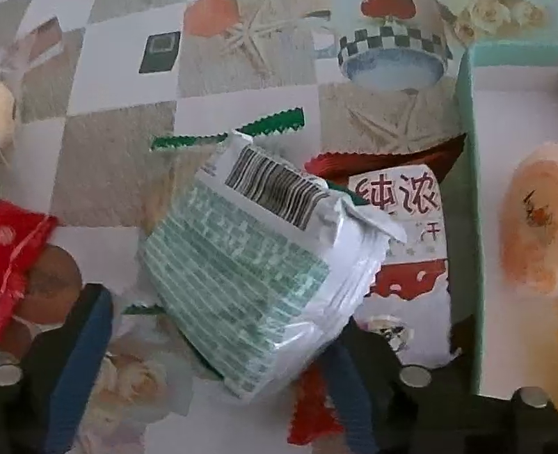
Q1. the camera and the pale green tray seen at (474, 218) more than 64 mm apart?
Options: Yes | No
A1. Yes

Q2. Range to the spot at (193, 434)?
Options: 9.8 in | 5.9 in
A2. 5.9 in

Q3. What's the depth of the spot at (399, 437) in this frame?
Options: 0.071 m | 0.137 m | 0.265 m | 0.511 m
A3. 0.071 m

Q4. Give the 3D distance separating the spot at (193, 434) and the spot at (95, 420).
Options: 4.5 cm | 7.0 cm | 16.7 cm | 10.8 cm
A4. 4.5 cm

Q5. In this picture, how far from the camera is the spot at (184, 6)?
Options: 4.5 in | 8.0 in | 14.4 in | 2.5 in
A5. 8.0 in

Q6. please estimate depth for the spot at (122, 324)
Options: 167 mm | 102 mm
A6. 167 mm

